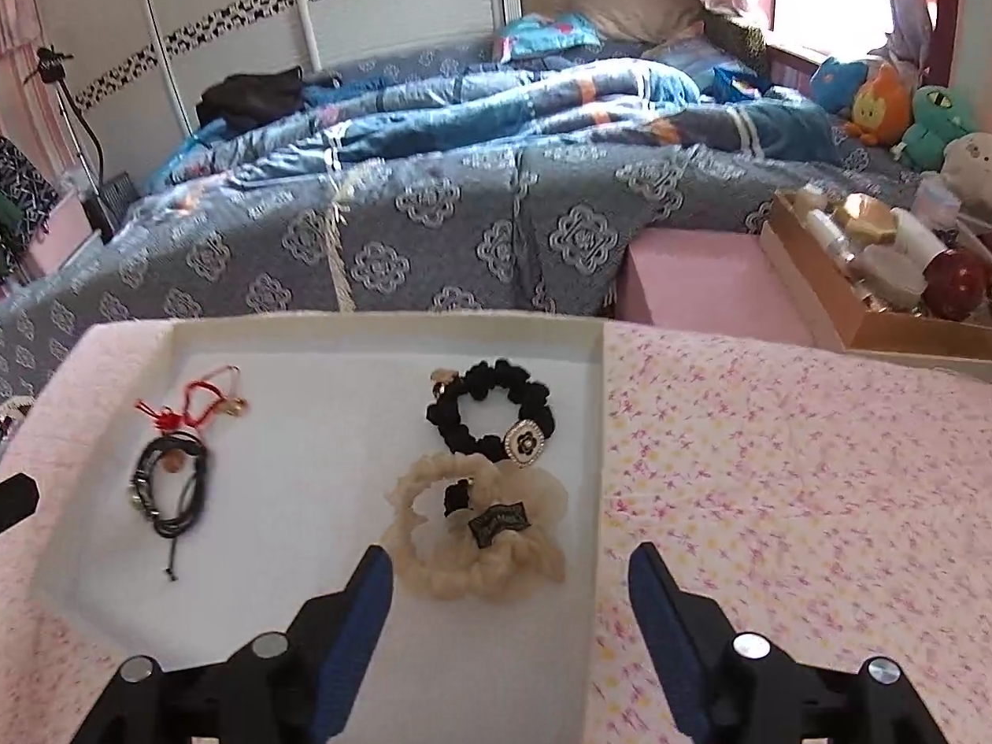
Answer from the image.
Prompt: If this photo were printed on thin paper and viewed from the front, which side would the pink box located at [701, 281] be on, right or left?
Response: right

Prompt: Would cropping away the right half of the photo leave the pink box located at [701, 281] in it?
Response: no

